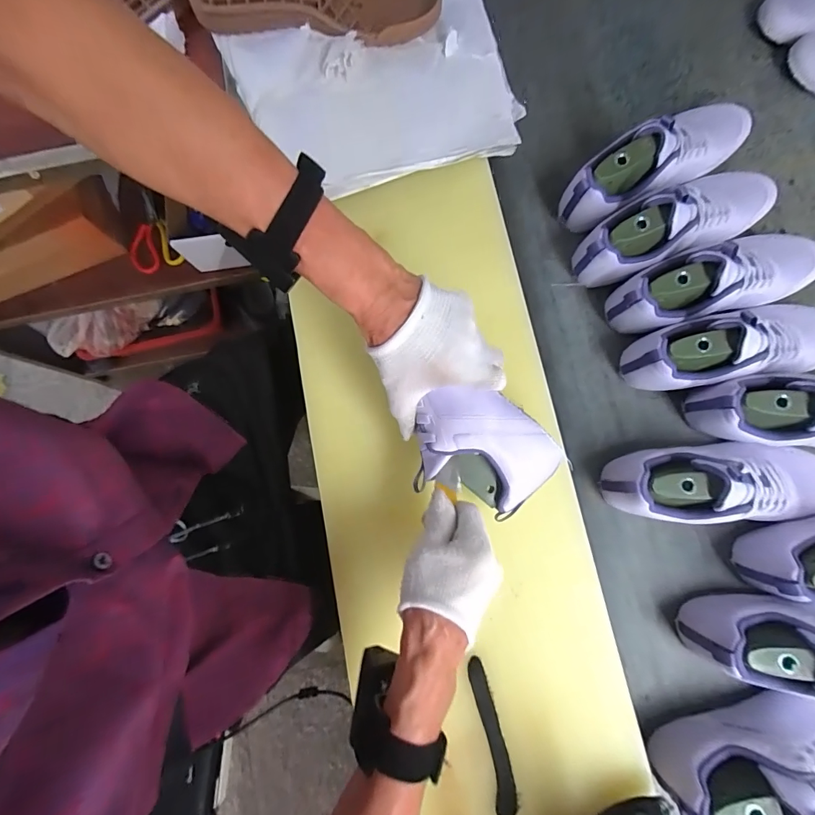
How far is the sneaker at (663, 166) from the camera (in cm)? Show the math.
Opposite edges: (557, 206), (751, 114)
True size across the line of sight ≈ 26.6 cm
Size in the image = √((751 − 557)² + (206 − 114)²) = 215 px
Focal length ≈ 410 px
Distance = focal length × true size / size in the image = 410 × 26.6 / 215 = 50.7 cm
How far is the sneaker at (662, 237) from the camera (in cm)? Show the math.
Opposite edges: (571, 264), (776, 185)
True size across the line of sight ≈ 26.5 cm
Size in the image = √((776 − 571)² + (264 − 185)²) = 220 px
Distance = focal length × true size / size in the image = 410 × 26.5 / 220 = 49.4 cm
